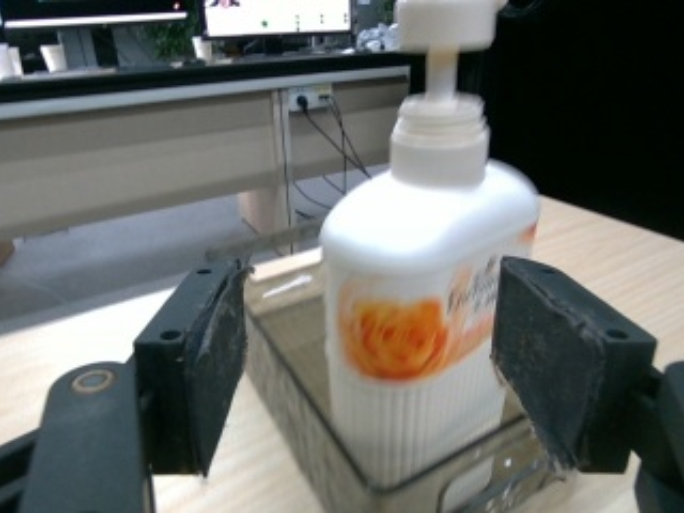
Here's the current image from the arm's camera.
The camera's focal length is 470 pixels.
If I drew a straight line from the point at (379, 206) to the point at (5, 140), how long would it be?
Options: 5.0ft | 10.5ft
5.0ft

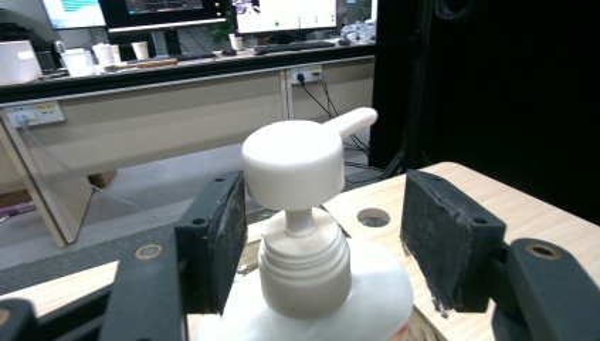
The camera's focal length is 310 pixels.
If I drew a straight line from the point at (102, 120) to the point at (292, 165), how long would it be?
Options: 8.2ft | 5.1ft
5.1ft

